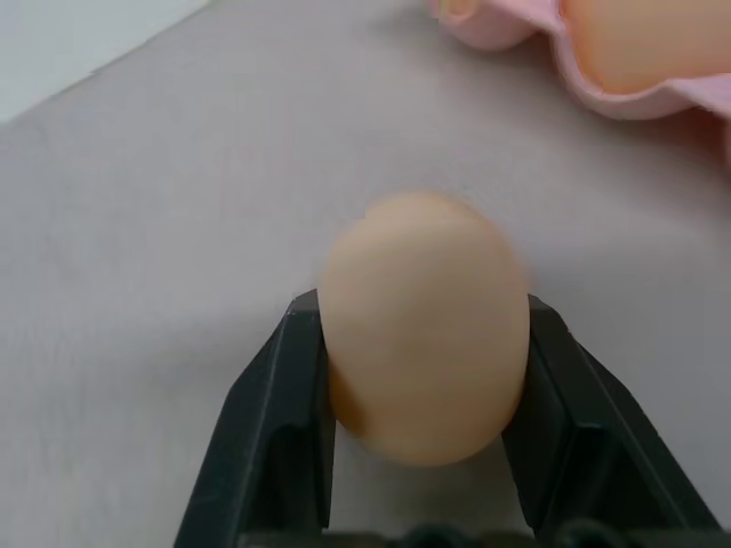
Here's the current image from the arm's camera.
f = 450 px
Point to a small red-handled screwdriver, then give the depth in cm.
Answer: not in this picture
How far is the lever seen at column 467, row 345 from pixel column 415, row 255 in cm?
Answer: lever not visible
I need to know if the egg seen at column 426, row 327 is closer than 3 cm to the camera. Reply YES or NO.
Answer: NO
